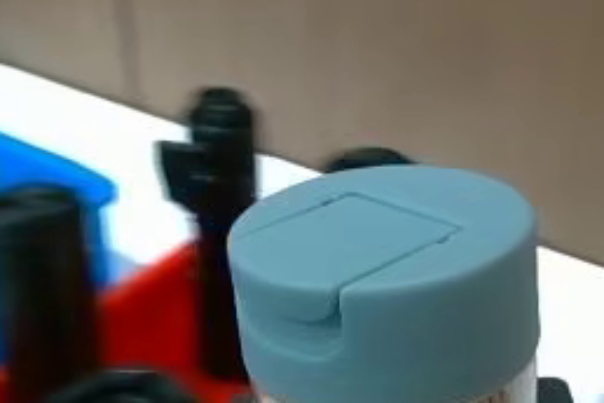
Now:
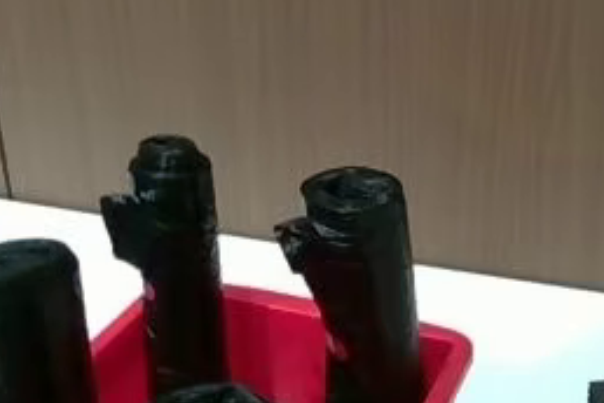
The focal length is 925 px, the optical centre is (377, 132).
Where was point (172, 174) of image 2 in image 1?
[221, 129]
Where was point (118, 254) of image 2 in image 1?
[170, 196]
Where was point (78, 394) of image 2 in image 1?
[84, 333]
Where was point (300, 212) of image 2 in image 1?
hidden
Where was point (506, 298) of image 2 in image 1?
[577, 282]
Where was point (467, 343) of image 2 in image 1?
hidden
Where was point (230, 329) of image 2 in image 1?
hidden
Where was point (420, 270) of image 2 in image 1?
hidden
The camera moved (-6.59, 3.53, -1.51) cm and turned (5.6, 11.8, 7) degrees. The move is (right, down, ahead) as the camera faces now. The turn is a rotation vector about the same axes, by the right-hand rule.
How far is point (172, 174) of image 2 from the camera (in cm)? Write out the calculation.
Match in image 1: (221, 129)
Lens distortion: small
Corrected for the turn = (221, 129) rotated by (-5.6, -11.8, -7) degrees = (20, 255)
Parallax in x = 20 − 172 = -152 px
Pixels from centre = 20 − 377 = -357 px
Depth = (focal length × move right − pixels from centre × move ahead) ÷ parallax = (925 × (-6.59) − (-357) × (-1.51)) ÷ (-152) = (-6095.75 − 539.07) ÷ (-152) = -6634.82 ÷ (-152) = 43.7 cm
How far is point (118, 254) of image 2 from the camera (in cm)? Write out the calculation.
Match in image 1: (170, 196)
Lens distortion: small
Corrected for the turn = (170, 196) rotated by (-5.6, -11.8, -7) degrees = (-31, 335)
Parallax in x = -31 − 118 = -149 px
Pixels from centre = -31 − 377 = -408 px
Depth = (focal length × move right − pixels from centre × move ahead) ÷ parallax = (925 × (-6.59) − (-408) × (-1.51)) ÷ (-149) = (-6095.75 − 616.08) ÷ (-149) = -6711.83 ÷ (-149) = 45.0 cm
